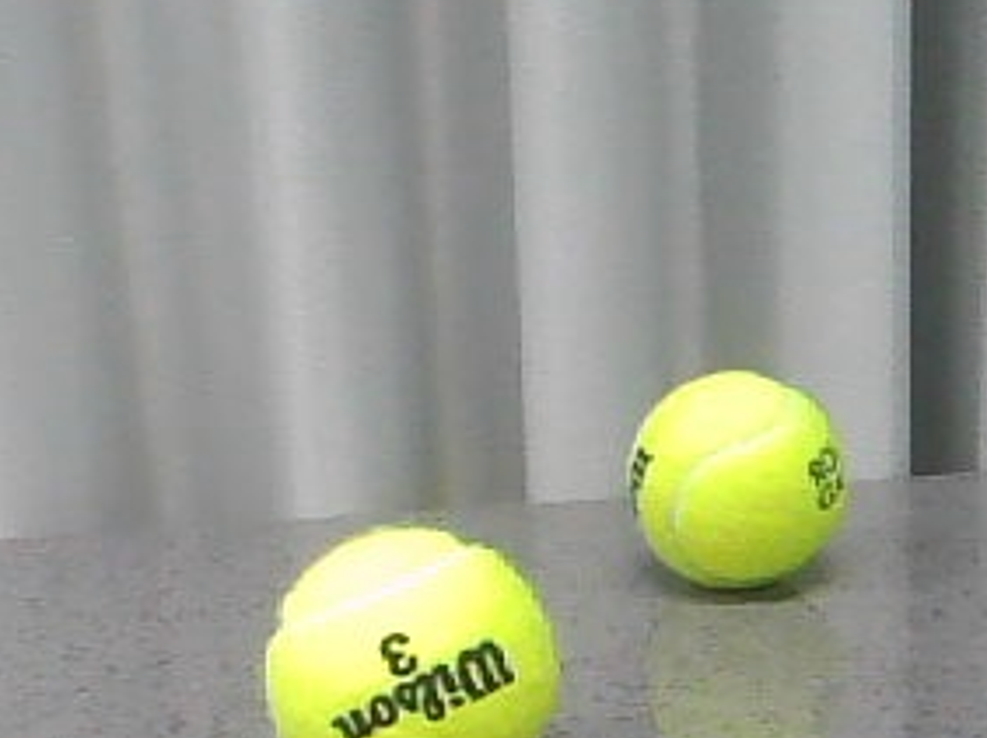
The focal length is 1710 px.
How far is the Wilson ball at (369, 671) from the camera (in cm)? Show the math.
Actual size ≈ 6.8 cm
Opposite edges: (264, 671), (561, 671)
Apparent size = 561 − 264 = 297 px
Distance = focal length × actual size ÷ apparent size = 1710 × 6.8 ÷ 297 = 39.2 cm
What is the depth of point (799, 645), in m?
0.494
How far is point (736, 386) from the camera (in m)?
0.535
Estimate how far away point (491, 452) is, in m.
0.693
